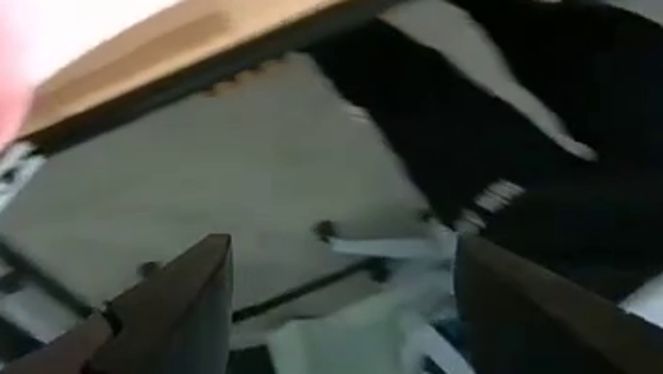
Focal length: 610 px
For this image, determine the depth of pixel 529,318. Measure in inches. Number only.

3.2

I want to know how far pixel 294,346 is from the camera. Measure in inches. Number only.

79.5

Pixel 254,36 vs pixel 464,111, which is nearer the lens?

pixel 254,36

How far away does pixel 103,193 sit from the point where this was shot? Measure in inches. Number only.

57.1

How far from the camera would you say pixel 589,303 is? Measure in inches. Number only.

3.2

